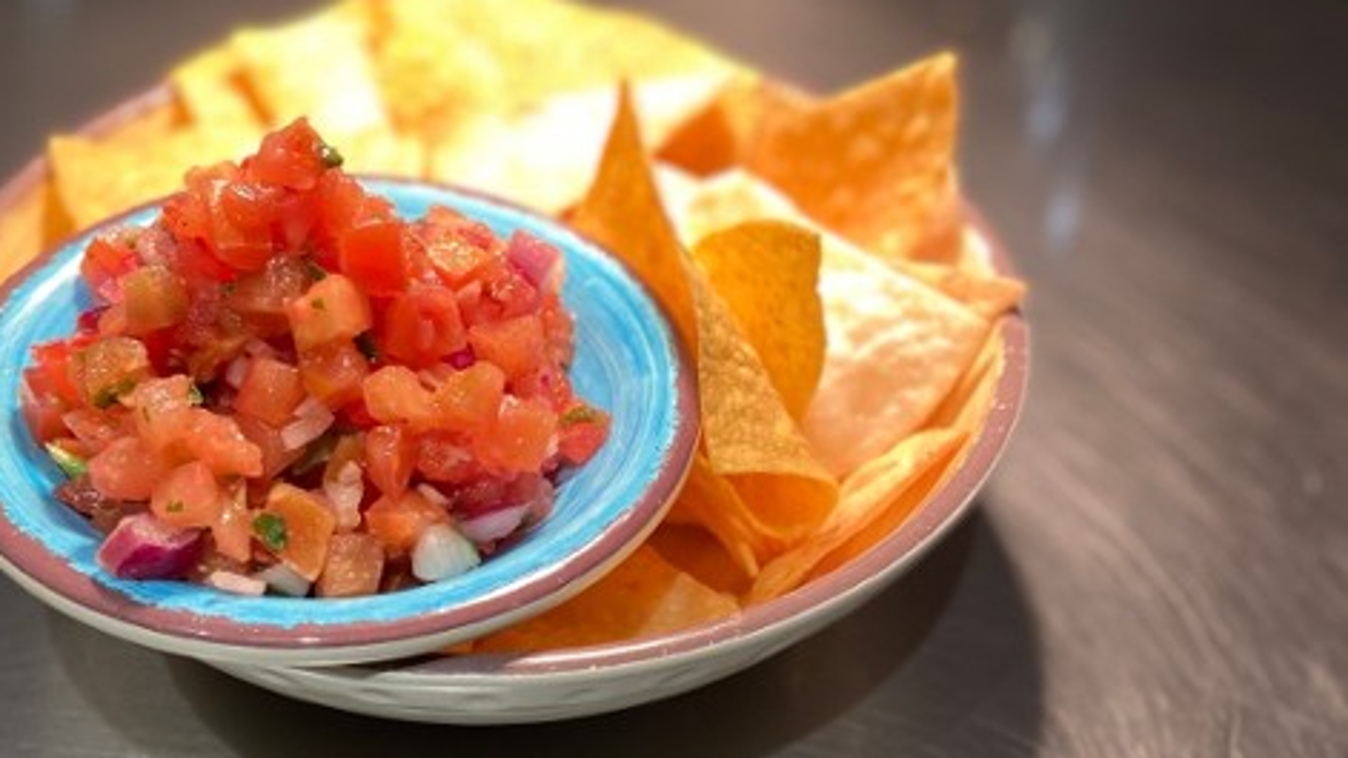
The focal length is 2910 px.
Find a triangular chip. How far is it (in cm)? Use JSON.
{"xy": [860, 324], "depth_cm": 57.7}
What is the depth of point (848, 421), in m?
0.579
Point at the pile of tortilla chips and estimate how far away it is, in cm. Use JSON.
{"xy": [676, 195], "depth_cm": 61.8}
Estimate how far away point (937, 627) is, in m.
0.596
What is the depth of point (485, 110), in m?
0.654
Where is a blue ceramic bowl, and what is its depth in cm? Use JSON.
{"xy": [324, 627], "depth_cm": 49.1}
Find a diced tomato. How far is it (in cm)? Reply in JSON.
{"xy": [313, 376], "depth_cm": 51.5}
